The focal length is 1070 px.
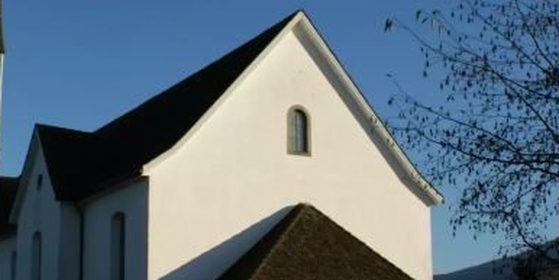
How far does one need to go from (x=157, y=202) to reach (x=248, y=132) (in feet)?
13.0

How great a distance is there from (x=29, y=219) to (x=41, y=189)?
176cm

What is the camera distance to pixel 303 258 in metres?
31.2

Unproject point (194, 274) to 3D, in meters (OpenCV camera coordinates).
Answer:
(-2.50, 3.98, 31.51)

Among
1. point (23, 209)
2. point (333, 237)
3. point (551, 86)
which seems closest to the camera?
point (551, 86)

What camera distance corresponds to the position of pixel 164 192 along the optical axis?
1239 inches

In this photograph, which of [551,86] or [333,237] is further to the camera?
[333,237]

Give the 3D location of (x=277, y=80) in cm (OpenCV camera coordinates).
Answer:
(-8, -188, 3425)

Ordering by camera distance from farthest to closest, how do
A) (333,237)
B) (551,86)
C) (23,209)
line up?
1. (23,209)
2. (333,237)
3. (551,86)

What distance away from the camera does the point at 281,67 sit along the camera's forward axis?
113 feet

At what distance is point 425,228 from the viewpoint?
36.1 metres

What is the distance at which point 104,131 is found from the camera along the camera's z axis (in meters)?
45.2

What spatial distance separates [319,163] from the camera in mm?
34440

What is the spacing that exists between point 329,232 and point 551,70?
19894mm

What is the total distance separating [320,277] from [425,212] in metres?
6.80

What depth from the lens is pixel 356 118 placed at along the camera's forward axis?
3544cm

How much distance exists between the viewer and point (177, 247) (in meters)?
31.4

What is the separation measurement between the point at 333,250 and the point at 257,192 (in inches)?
119

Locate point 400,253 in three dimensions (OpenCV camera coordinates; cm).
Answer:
(391, 368, 3537)

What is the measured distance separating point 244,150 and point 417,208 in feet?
21.6

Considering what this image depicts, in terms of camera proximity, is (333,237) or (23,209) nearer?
(333,237)

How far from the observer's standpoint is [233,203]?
107 feet
